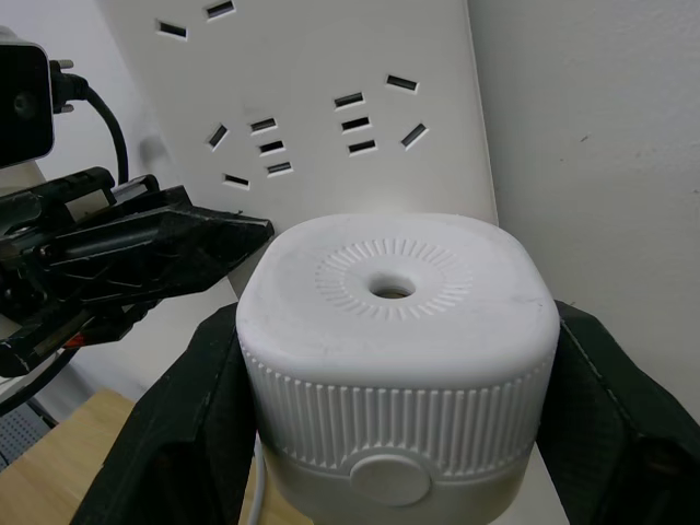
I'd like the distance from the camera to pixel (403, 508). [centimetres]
7.2 centimetres.
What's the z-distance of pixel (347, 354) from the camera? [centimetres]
6.4 centimetres.
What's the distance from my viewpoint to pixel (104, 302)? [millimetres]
154 millimetres.
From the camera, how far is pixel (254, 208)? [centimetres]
13.7 centimetres.
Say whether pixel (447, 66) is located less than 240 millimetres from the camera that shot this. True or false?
True.
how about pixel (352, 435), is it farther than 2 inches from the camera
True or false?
True.
